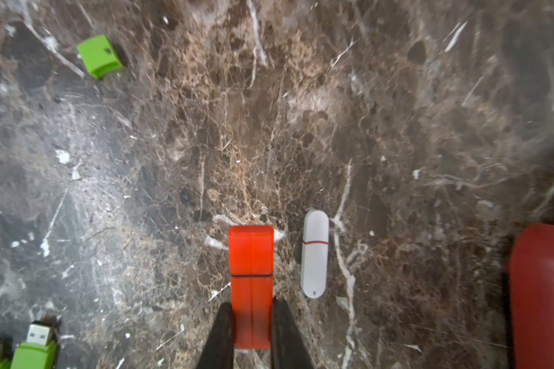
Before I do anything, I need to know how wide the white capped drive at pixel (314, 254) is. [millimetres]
That'd be about 19 mm.

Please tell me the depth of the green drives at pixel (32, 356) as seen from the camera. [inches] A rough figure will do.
5 in or so.

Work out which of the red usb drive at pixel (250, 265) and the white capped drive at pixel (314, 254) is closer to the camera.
Closer: the red usb drive

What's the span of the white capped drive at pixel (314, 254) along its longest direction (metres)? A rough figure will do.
It comes to about 0.06 m.

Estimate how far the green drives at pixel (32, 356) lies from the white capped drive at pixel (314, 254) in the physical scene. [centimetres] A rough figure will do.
About 19 cm, straight-line.

